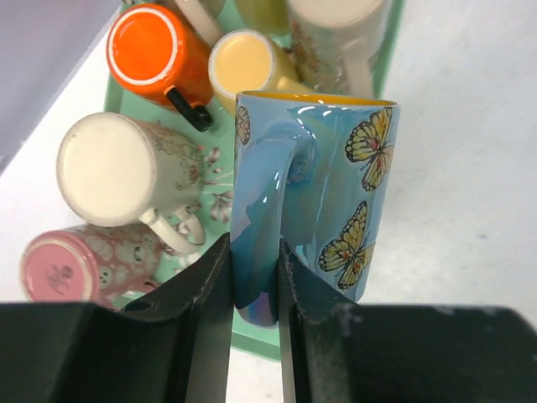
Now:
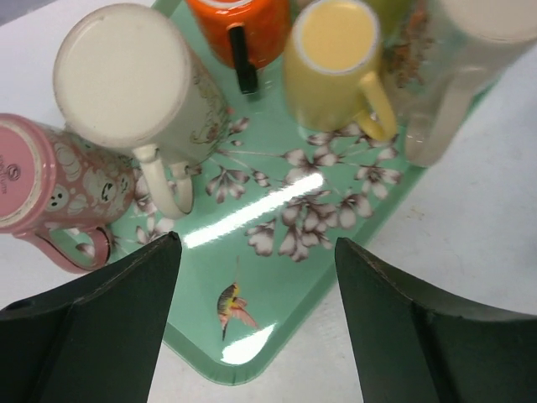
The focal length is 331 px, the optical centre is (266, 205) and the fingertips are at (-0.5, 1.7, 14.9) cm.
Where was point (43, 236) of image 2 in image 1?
[108, 307]
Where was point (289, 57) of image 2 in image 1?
[217, 95]
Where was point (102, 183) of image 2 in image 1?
[131, 249]
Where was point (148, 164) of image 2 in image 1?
[154, 223]
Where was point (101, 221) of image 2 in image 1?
[144, 277]
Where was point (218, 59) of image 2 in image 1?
[173, 112]
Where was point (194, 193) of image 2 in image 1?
[202, 225]
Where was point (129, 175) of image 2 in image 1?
[149, 232]
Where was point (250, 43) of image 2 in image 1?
[187, 93]
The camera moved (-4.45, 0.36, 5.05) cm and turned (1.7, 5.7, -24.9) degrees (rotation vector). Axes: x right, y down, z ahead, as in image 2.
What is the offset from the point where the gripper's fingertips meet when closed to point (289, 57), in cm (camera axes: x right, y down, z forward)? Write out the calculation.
Same point in image 1: (217, 95)
Lens distortion: small
With the camera's turn undone = (217, 95) rotated by (-1.7, -5.7, 24.9) degrees = (234, 87)
Shift in x = 234 - 289 = -55 px
Pixels from centre = 234 - 266 = -32 px
Depth = (focal length · move right - pixels from centre · move ahead) / shift = (331 · (-4.45) - (-32) · 5.05) / (-55) = (-1472.95 - (-161.6)) / (-55) = -1311.35 / (-55) = 23.8 cm
Right of the camera = (x - centre x) · depth / focal length = (289 - 266) · 23.8 / 331 = 1.7 cm
Down from the camera = (y - centre y) · depth / focal length = (57 - 205) · 23.8 / 331 = -10.6 cm
From the fingertips = (right, down, depth) - fingertips = (1.7, -10.6, 23.8) - (-0.5, 1.7, 14.9) = (2.2, -12.3, 8.9) cm
Between the fingers? no
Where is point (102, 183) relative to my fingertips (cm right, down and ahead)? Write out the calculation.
Same point in image 1: (131, 249)
Lens distortion: small
With the camera's turn undone = (131, 249) rotated by (-1.7, -5.7, 24.9) degrees = (83, 190)
Shift in x = 83 - 102 = -19 px
Pixels from centre = 83 - 266 = -183 px
Depth = (focal length · move right - pixels from centre · move ahead) / shift = (331 · (-4.45) - (-183) · 5.05) / (-19) = (-1472.95 - (-924.15)) / (-19) = -548.8 / (-19) = 28.9 cm
Right of the camera = (x - centre x) · depth / focal length = (102 - 266) · 28.9 / 331 = -14.3 cm
Down from the camera = (y - centre y) · depth / focal length = (183 - 205) · 28.9 / 331 = -1.9 cm
From the fingertips = (right, down, depth) - fingertips = (-14.3, -1.9, 28.9) - (-0.5, 1.7, 14.9) = (-13.8, -3.6, 14.0) cm
Between the fingers? no
